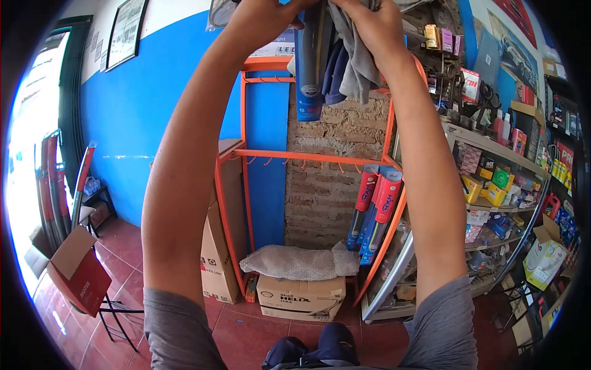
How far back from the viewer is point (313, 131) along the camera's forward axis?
849mm

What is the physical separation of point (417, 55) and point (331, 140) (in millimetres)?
630

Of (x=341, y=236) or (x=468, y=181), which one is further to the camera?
(x=341, y=236)

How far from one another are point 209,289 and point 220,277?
0.694 ft

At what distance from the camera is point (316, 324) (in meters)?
0.846

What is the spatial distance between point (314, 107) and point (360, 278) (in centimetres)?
108.5

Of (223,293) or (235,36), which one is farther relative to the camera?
(223,293)

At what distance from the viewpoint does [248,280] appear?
41.72 inches

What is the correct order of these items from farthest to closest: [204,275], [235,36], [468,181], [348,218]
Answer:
[348,218] → [204,275] → [468,181] → [235,36]

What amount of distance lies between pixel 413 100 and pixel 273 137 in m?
0.738

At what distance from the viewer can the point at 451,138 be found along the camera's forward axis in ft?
1.234

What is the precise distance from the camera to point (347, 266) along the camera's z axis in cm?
82.0

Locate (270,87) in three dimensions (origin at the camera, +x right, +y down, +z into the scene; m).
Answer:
(-0.124, -0.429, 0.757)

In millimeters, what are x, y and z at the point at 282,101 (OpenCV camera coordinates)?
(-69, -365, 779)

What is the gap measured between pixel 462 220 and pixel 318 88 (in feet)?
1.188

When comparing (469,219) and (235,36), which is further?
(469,219)

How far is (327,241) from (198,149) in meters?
1.094

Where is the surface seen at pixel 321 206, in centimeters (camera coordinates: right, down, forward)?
(12.8, 12.1, 102.1)

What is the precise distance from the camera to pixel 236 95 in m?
0.764

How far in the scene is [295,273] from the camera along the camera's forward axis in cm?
76.7

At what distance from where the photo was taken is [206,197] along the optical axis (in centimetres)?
19.4

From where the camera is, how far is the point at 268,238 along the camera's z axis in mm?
1125

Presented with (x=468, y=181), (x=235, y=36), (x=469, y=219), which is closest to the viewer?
(x=235, y=36)
